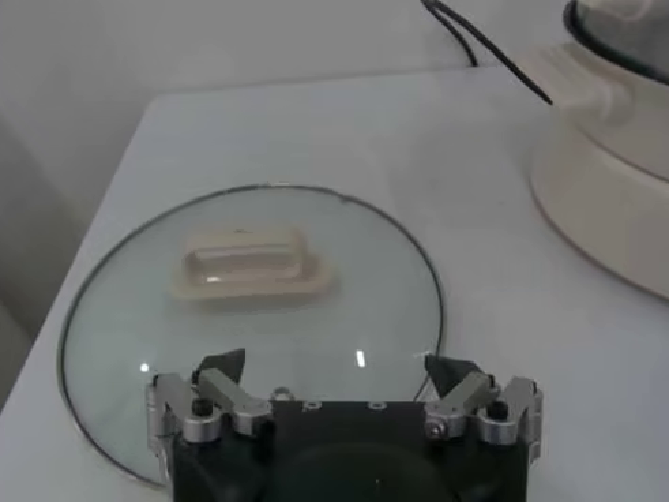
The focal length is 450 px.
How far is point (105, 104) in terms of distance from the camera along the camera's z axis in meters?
0.615

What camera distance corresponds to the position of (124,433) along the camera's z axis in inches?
10.58

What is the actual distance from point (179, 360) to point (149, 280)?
0.087 m

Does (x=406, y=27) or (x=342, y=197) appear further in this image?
(x=406, y=27)

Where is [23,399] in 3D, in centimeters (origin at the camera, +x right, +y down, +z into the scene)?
(-21.1, 10.0, 29.2)

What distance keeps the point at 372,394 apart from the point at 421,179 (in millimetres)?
239

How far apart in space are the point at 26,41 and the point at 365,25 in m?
0.434

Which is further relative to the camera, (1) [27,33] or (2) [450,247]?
(1) [27,33]

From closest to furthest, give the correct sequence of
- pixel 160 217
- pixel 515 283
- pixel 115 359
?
1. pixel 115 359
2. pixel 515 283
3. pixel 160 217

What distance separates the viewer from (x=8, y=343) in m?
0.675

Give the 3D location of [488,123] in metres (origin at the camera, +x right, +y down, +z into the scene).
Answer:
(0.174, -0.145, 0.518)

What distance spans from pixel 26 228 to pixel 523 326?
78.6 centimetres

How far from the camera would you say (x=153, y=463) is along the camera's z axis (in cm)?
25.6

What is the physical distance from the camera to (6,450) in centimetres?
26.7

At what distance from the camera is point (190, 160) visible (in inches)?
19.45

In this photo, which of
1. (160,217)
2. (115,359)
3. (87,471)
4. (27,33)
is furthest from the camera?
(27,33)

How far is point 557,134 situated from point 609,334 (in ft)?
0.530

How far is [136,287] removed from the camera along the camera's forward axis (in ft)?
1.160

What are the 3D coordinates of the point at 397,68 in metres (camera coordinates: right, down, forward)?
(0.086, -0.252, 0.627)

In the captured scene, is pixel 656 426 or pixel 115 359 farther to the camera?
pixel 115 359

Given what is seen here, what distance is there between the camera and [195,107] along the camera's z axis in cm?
58.3

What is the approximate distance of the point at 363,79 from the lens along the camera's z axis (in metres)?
0.610

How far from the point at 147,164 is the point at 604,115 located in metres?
0.432
